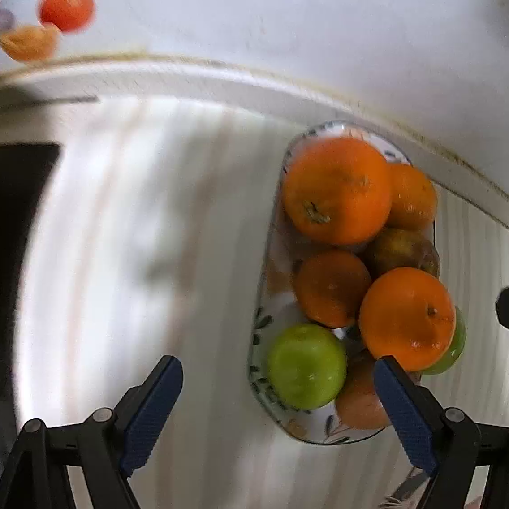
1. If the orange at (407, 316) were packed so it is in the same image column as the green apple, would that mean pushing it left?
yes
2. Hauling the green apple over to the orange at (407, 316), which side of the green apple is the trailing side, left or right?
left
